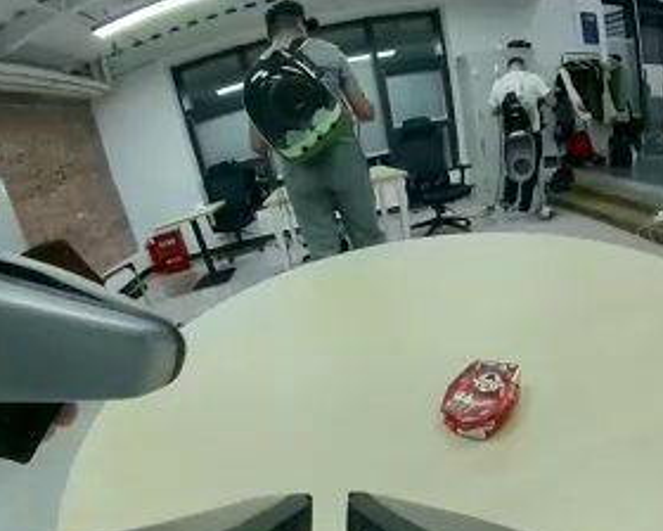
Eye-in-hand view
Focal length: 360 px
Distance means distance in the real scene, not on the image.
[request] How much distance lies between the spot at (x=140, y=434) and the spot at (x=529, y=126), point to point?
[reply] approx 3.80 metres
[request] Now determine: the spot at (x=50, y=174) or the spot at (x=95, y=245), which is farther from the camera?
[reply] The spot at (x=95, y=245), by depth.
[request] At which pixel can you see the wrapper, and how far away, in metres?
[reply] (x=484, y=394), 0.32 metres
